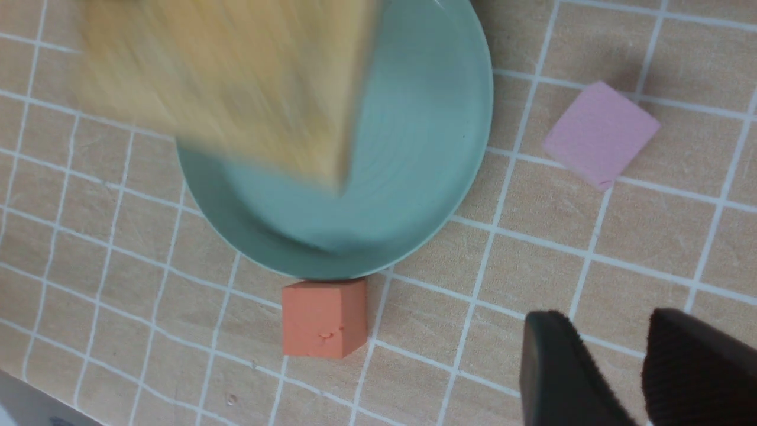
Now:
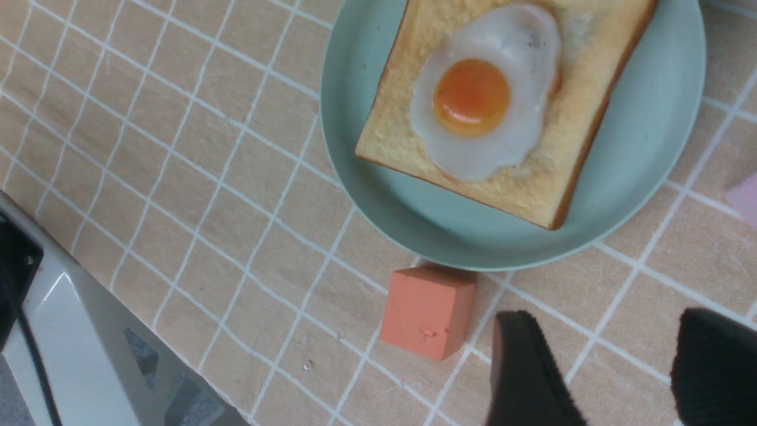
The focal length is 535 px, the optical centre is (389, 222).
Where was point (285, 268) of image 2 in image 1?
[190, 313]
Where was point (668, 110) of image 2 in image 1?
[483, 89]
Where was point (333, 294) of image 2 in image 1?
[240, 325]
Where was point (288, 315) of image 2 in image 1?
[202, 357]
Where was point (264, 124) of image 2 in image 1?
[140, 180]
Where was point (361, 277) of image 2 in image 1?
[262, 302]
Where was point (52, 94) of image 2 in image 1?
out of view
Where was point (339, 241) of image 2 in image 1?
[235, 274]
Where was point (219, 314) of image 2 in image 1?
[136, 374]
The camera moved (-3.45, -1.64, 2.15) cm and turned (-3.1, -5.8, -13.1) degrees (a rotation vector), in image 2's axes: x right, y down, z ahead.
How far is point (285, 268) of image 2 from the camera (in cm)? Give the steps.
Same point in image 1: (190, 313)
Lens distortion: small
Corrected for the turn = (190, 313) rotated by (3.1, 5.8, 13.1) degrees = (239, 242)
Disparity in x = 239 - 285 = -46 px
Pixels from centre = 239 - 389 = -150 px
Depth = (focal length · move right - pixels from centre · move ahead) / disparity = (535 · (-3.45) - (-150) · 2.15) / (-46) = (-1845.75 - (-322.5)) / (-46) = -1523.25 / (-46) = 33.1 cm
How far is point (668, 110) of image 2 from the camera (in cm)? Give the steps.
Same point in image 1: (483, 89)
Lens distortion: small
Corrected for the turn = (483, 89) rotated by (3.1, 5.8, 13.1) degrees = (574, 86)
Disparity in x = 574 - 668 = -94 px
Pixels from centre = 574 - 389 = 185 px
Depth = (focal length · move right - pixels from centre · move ahead) / disparity = (535 · (-3.45) - 185 · 2.15) / (-94) = (-1845.75 - 397.75) / (-94) = -2243.5 / (-94) = 23.9 cm
